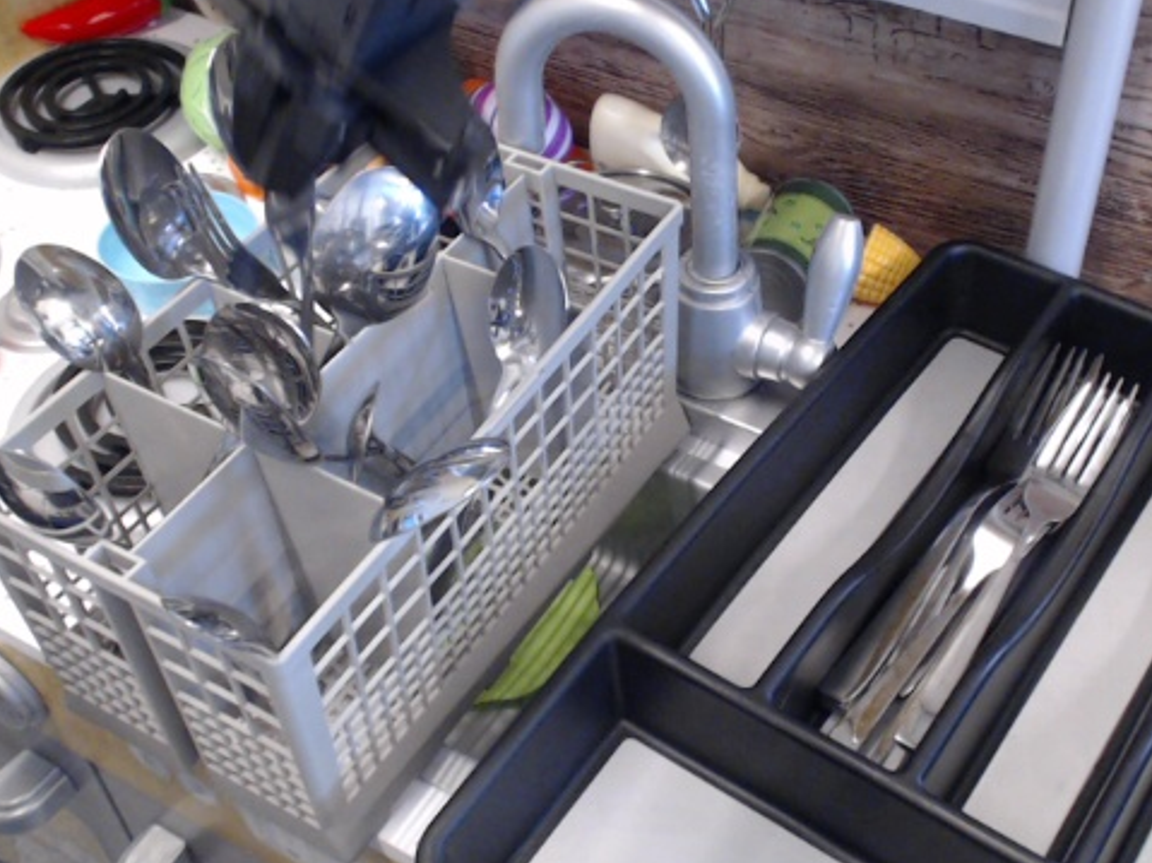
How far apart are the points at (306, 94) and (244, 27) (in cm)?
2.3
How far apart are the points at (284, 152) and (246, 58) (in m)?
0.027
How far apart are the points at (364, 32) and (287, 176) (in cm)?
6.2
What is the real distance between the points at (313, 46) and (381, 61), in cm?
1.7
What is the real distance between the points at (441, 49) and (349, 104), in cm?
2.8
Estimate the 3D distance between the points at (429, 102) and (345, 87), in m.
0.025
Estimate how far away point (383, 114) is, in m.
0.390
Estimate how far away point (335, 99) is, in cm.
38.0
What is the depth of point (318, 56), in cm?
38.9
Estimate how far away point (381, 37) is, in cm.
37.1
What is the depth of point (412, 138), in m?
0.390
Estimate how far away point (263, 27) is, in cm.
38.0
